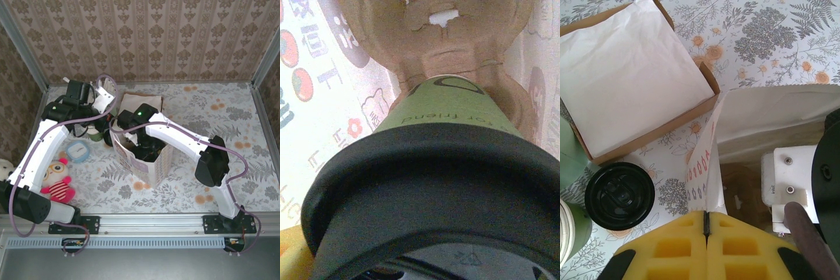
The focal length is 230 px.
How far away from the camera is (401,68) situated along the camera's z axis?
172mm

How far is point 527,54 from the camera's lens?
0.161 metres

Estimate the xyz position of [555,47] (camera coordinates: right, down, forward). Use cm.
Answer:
(9.4, -6.5, 15.0)

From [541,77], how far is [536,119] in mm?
34

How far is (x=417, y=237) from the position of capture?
0.047 metres

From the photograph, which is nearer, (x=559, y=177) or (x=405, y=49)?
(x=559, y=177)

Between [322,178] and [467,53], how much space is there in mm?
134

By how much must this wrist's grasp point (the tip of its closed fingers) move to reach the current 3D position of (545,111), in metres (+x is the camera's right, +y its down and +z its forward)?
(0.090, -0.059, 0.079)

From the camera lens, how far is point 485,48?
0.157 meters

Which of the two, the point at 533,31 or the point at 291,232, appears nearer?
the point at 291,232

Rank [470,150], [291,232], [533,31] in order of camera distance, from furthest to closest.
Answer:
[533,31], [291,232], [470,150]

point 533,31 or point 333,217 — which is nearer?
point 333,217

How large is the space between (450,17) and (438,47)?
0.022 m

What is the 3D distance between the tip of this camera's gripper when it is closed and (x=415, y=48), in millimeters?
124

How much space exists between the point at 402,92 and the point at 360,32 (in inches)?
1.97

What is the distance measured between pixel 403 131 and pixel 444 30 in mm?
124

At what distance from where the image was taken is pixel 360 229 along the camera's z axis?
53 millimetres

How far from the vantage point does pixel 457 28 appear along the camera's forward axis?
156 millimetres

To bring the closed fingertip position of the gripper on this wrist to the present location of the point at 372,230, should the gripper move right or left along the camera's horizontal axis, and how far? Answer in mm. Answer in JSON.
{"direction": "left", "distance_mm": 20}

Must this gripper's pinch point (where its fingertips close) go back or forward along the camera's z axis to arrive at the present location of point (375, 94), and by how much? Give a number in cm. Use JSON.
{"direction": "forward", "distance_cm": 9.3}

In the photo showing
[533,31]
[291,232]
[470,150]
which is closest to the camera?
[470,150]

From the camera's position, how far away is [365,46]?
0.165 meters

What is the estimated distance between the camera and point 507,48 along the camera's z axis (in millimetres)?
156

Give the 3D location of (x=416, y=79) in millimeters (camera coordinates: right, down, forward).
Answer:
(-2, -46, 176)

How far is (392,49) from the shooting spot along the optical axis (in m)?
0.165

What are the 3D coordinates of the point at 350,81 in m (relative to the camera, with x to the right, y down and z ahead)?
(-0.054, -0.046, 0.182)

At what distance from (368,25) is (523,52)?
0.112 meters
